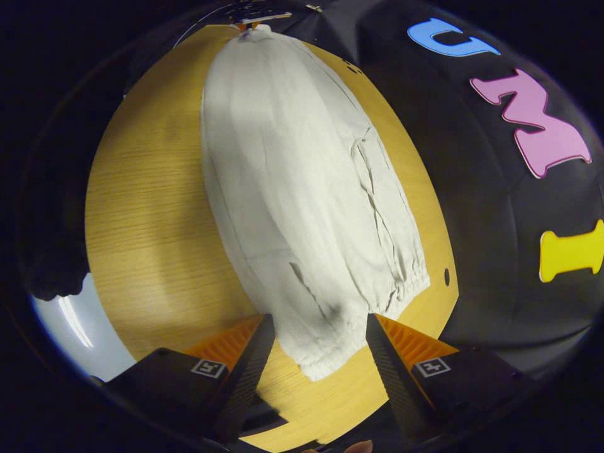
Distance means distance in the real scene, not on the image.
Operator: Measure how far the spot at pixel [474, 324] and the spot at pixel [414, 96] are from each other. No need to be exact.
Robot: 96cm
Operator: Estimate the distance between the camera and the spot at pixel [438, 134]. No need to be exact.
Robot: 47cm
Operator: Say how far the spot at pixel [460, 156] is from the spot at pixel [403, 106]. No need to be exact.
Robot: 28cm
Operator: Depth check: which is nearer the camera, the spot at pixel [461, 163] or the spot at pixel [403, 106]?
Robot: the spot at pixel [461, 163]
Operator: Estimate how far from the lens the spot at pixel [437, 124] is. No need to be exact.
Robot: 45cm
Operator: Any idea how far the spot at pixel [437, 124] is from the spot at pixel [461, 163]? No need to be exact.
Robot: 16cm
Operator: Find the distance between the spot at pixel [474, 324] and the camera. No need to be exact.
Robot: 46cm
